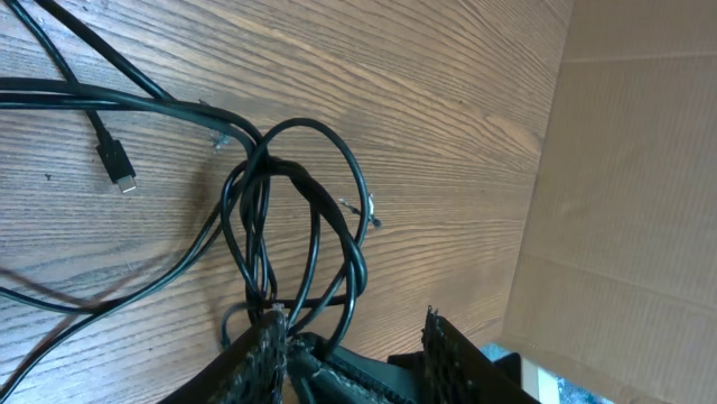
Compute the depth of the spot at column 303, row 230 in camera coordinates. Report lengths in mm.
339

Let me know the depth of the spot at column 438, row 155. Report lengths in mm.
469

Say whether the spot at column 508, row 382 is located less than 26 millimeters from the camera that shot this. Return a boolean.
false

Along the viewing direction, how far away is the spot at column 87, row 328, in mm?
232

